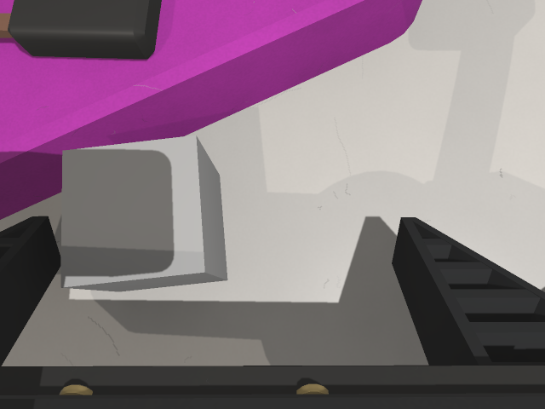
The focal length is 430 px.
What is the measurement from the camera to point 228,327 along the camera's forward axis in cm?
12.5

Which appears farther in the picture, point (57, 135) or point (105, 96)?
point (105, 96)

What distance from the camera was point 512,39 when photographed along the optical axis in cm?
14.0

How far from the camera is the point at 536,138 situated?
0.435ft

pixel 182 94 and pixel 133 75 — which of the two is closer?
pixel 182 94

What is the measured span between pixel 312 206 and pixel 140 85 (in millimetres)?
59

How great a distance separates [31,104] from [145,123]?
0.159ft

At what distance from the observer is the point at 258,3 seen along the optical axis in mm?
145

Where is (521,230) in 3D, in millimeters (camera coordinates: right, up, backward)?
(73, -8, -126)

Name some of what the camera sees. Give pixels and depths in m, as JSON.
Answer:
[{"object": "block", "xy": [141, 216], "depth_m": 0.099}]

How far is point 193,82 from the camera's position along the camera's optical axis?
114 millimetres

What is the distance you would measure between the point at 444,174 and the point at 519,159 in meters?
0.023

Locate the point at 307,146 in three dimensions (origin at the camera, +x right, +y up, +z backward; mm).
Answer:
(11, 18, -136)

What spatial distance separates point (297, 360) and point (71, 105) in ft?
0.351

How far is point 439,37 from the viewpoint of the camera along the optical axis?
14.2cm

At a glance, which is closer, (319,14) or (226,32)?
(319,14)

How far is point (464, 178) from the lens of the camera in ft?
0.429

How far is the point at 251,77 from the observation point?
124 millimetres
